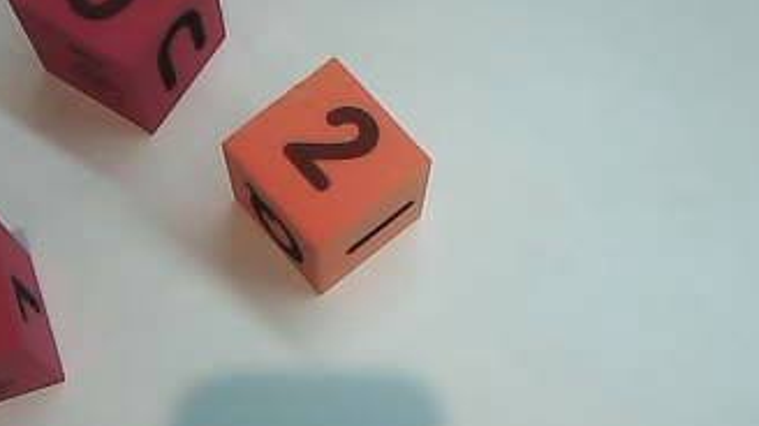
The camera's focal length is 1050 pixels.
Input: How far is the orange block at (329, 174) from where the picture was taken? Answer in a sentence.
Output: In camera coordinates, the orange block at (329, 174) has a depth of 34.9 centimeters.
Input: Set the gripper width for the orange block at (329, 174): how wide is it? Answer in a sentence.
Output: Edge to edge, the orange block at (329, 174) spans 6.0 centimeters.
